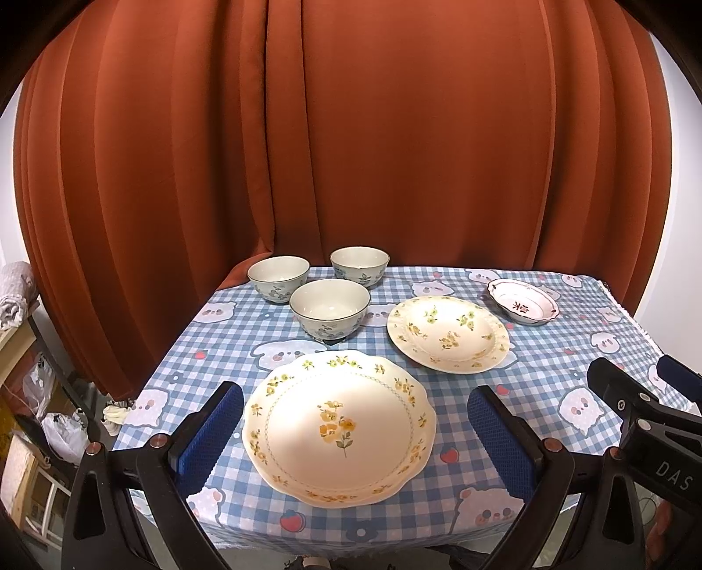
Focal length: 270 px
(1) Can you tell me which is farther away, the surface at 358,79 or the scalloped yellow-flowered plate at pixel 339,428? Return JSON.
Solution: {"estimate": "surface at 358,79"}
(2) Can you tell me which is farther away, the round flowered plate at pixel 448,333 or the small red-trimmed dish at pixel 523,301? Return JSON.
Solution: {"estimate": "small red-trimmed dish"}
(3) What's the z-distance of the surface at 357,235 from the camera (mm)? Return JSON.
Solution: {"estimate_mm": 626}
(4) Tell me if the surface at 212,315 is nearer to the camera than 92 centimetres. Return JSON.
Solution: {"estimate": true}
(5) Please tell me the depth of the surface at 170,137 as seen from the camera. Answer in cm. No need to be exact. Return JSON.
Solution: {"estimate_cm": 41}
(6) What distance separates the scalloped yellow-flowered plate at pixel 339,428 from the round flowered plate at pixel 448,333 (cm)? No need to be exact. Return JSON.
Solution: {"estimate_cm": 25}
